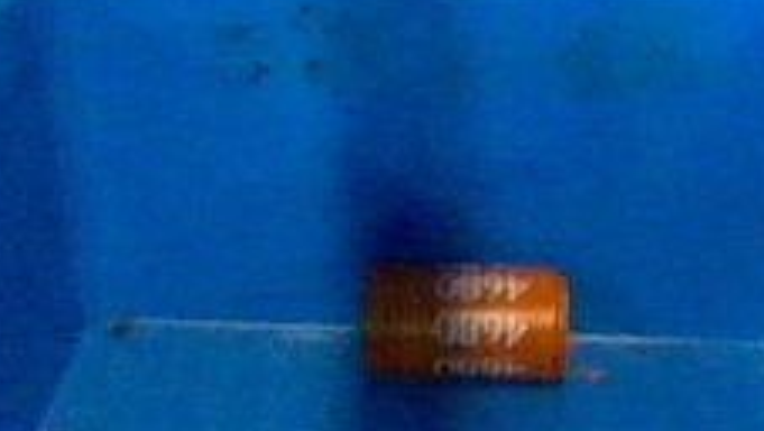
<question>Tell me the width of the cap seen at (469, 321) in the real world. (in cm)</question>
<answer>That'd be about 4.4 cm.</answer>
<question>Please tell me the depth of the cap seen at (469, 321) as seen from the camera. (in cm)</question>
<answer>It's 50.6 cm away.</answer>
